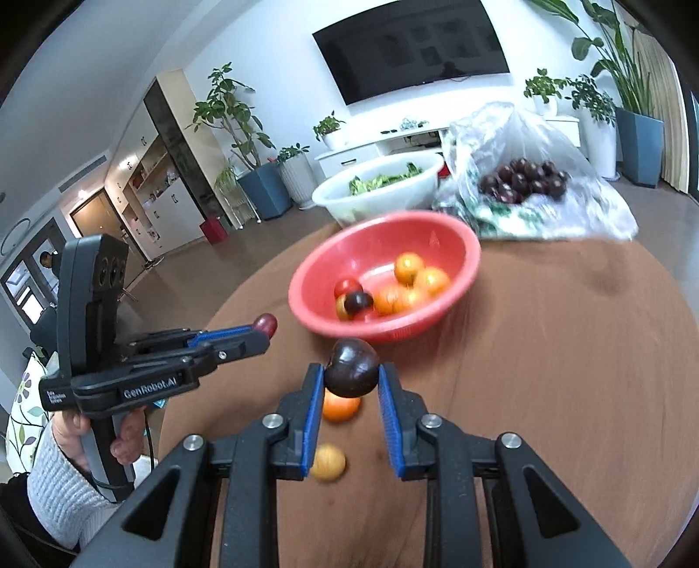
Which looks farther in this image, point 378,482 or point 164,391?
point 378,482

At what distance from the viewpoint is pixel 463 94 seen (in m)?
1.426

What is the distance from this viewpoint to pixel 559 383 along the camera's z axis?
0.501 feet

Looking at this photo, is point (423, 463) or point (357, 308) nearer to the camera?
point (423, 463)

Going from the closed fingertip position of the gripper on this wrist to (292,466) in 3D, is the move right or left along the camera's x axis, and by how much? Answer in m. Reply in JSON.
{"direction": "left", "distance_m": 0.017}

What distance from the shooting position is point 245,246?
2333mm

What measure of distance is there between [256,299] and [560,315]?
1.357 ft

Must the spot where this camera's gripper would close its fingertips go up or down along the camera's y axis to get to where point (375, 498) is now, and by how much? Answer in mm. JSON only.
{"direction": "down", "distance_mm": 98}

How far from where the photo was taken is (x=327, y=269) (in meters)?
0.320

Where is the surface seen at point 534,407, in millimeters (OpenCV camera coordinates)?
(134, 76, 151)

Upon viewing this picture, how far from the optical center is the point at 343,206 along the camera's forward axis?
1.227 feet

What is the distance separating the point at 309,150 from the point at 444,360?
2485mm

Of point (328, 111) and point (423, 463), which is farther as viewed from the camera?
point (328, 111)

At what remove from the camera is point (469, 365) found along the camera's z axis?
0.202 metres

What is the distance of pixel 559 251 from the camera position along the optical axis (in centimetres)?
24.7

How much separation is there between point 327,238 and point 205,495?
1.542 feet

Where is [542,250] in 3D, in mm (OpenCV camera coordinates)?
(234, -65, 260)

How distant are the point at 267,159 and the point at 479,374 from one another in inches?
106.65

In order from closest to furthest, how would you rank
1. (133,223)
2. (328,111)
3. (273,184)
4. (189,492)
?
(189,492) → (328,111) → (273,184) → (133,223)

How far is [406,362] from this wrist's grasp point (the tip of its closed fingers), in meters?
0.112

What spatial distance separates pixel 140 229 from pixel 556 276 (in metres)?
5.683

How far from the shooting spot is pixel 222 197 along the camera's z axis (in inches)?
104.06

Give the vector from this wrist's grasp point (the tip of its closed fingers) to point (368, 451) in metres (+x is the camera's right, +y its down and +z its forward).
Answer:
(0.013, 0.075, 0.050)

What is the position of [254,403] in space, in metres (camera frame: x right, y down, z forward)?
(-0.101, 0.104, 0.254)

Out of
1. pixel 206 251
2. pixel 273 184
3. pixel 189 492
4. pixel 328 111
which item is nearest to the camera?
pixel 189 492

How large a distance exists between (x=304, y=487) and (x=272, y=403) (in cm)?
9.6

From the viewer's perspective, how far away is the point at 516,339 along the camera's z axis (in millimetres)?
199
